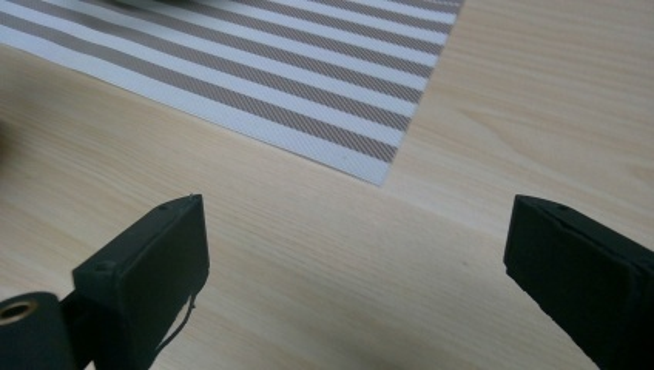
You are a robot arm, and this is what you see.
**Find which of point column 70, row 74 and point column 495, row 346 lies farther from the camera.**
point column 70, row 74

**Find which of point column 141, row 227 and point column 320, row 145 lies farther from the camera.**
point column 320, row 145

**Find which of point column 202, row 65 and point column 627, row 327 lies farther from the camera.**
point column 202, row 65

**What's the distance to point column 552, row 37 from the camera position?**
8.7 inches

